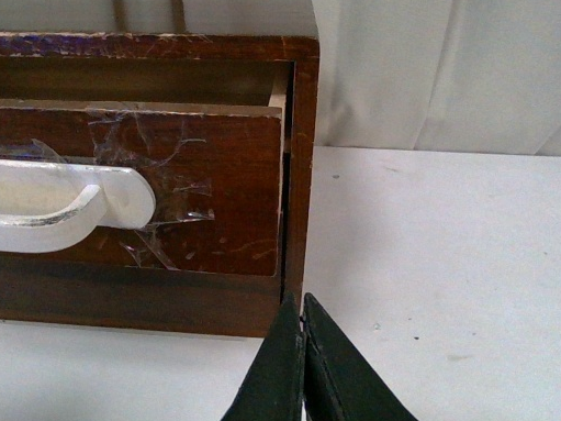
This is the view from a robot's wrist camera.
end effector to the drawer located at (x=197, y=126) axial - 8.6 cm.
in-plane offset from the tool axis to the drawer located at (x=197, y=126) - 2.9 cm to the left / 1.1 cm up.
